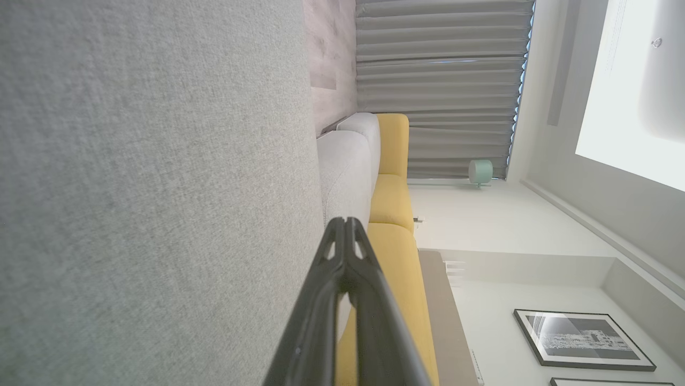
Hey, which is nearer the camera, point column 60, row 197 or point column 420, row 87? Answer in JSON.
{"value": "point column 60, row 197"}
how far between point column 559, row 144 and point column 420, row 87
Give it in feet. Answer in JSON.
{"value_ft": 5.7}
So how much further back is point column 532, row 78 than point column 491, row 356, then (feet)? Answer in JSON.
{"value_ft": 5.2}
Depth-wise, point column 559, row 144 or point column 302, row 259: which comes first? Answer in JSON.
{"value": "point column 302, row 259"}
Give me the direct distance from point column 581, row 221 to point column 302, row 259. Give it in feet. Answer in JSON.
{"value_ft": 9.9}
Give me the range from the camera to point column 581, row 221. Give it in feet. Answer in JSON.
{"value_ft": 7.7}
